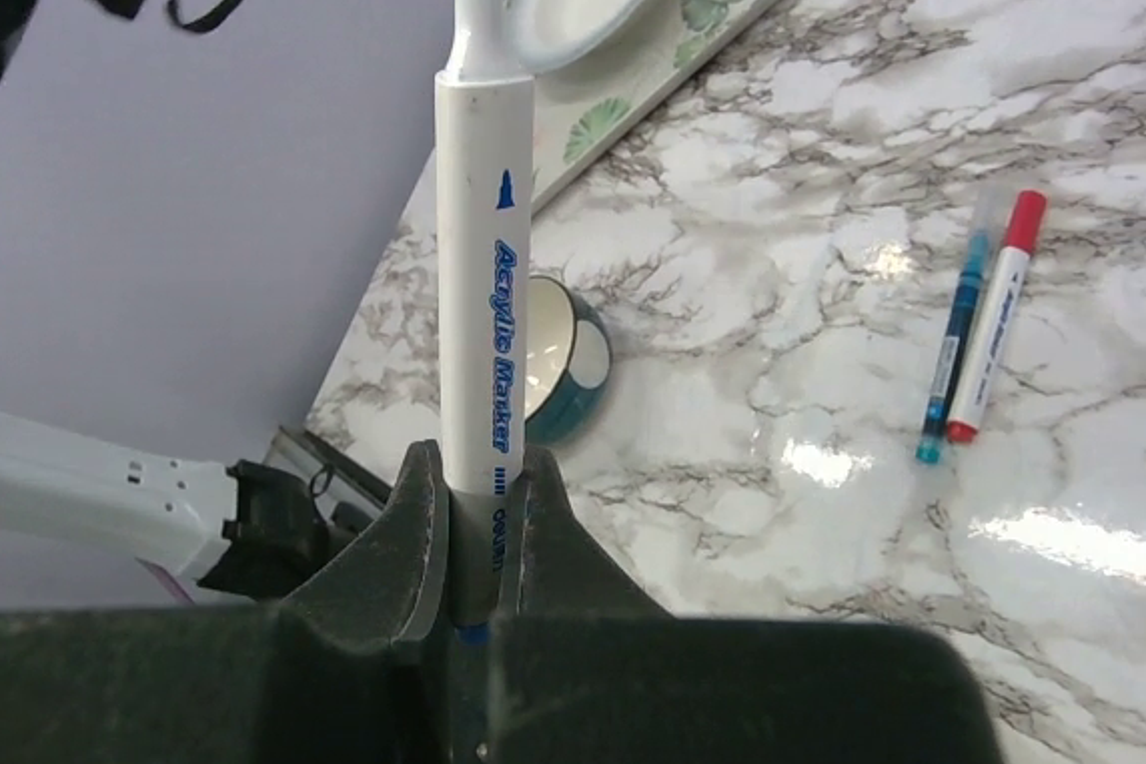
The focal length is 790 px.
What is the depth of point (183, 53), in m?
0.720
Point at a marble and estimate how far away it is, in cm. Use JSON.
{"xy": [766, 241], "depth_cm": 47.5}
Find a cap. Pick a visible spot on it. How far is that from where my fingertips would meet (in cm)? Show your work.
Where the fingertips would meet: at (492, 469), depth ≈ 14.9 cm
Cap: at (1028, 211), depth ≈ 36.0 cm
Ahead = object depth − fingertip depth = 36.0 − 14.9 = 21.1 cm
Right of the fingertips ≈ 23.9 cm
Down from the fingertips ≈ -9.1 cm
Straight-line distance = √(ahead² + right² + down²) = √(21.1² + 23.9² + (-9.1)²) = 33.2 cm
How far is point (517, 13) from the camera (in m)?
0.727
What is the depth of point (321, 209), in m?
0.826
